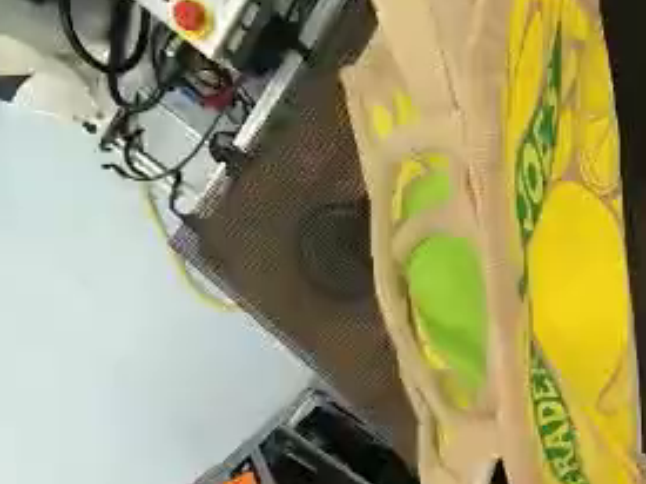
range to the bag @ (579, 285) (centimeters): 38.6
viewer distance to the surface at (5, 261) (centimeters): 143.6
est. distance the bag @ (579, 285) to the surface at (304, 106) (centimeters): 30.6
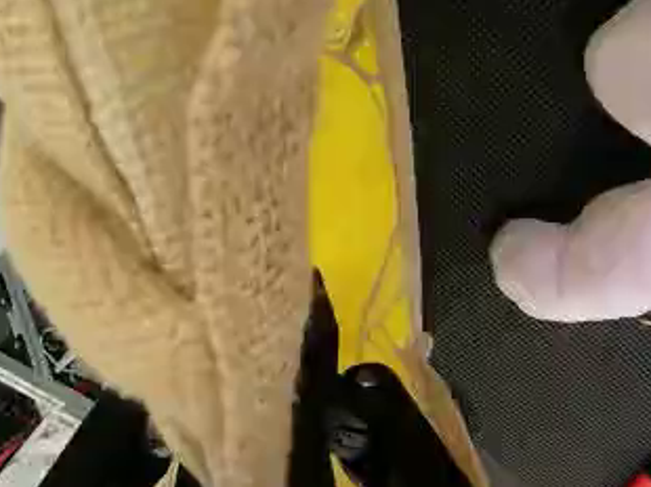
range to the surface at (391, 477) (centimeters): 11.9
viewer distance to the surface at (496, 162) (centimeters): 39.4
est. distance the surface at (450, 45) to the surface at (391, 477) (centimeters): 30.3
